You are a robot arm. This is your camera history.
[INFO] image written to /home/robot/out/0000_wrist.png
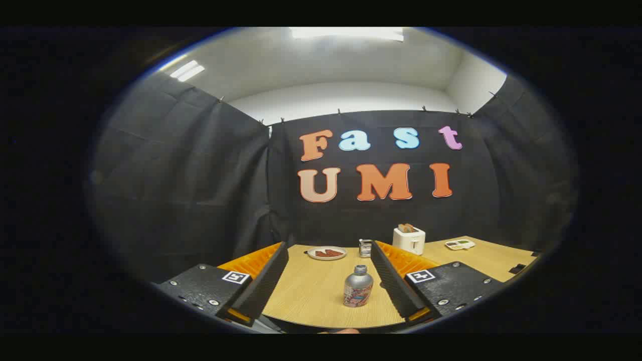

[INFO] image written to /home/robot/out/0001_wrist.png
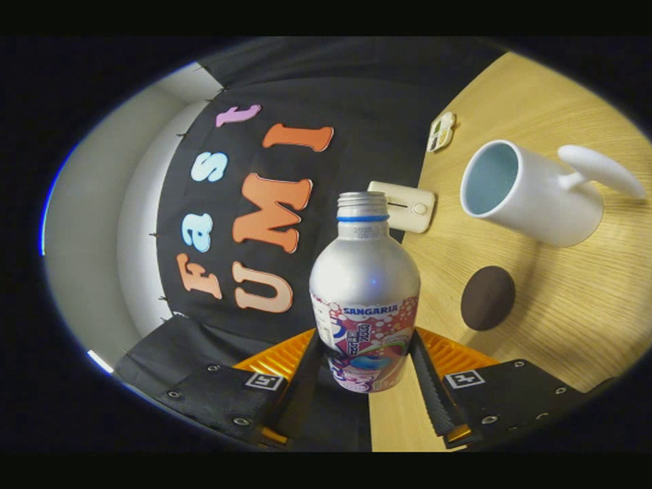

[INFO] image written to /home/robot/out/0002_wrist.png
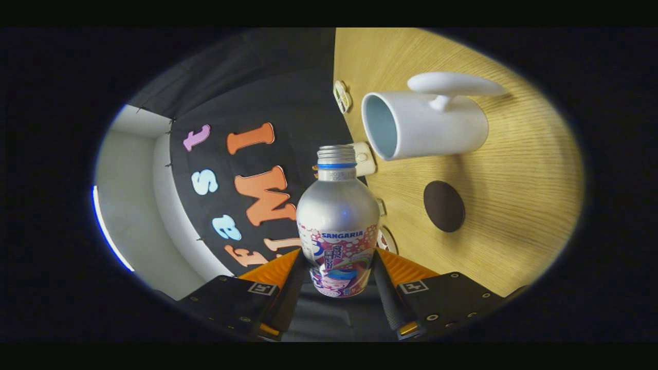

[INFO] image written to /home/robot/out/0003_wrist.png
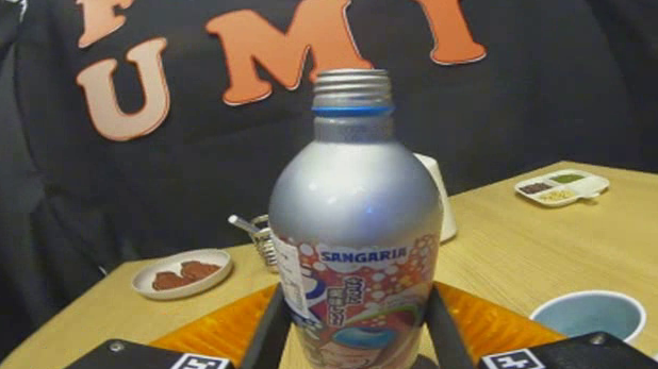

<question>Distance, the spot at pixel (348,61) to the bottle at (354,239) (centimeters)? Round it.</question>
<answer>Close to 70 cm.</answer>
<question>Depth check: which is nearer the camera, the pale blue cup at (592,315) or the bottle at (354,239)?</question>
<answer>The closer one is the bottle.</answer>
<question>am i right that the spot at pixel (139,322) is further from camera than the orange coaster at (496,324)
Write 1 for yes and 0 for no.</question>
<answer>1</answer>
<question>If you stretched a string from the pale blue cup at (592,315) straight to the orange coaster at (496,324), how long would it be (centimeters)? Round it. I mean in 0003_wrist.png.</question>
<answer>11 cm</answer>
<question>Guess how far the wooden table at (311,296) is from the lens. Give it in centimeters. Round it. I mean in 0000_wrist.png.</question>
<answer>I'd estimate 33 cm.</answer>
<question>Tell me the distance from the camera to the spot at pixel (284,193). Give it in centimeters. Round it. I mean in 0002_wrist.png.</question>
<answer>It's about 79 cm away.</answer>
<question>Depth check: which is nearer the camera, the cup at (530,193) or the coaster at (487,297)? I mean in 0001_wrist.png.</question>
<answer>It's the cup.</answer>
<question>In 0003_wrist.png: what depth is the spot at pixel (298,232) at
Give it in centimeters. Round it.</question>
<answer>Depth: 11 cm.</answer>
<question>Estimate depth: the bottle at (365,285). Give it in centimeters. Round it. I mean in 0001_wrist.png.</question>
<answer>10 cm or so.</answer>
